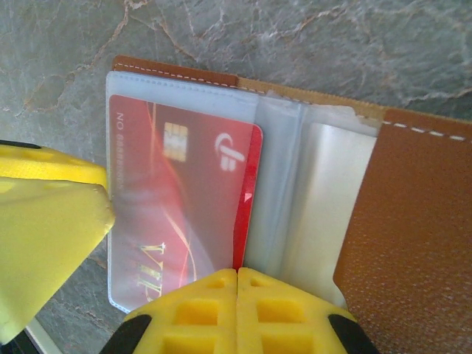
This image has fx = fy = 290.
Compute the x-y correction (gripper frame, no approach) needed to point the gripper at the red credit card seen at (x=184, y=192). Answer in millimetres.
18 millimetres left, then 26 millimetres up

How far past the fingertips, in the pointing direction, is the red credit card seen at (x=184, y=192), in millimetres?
13 millimetres

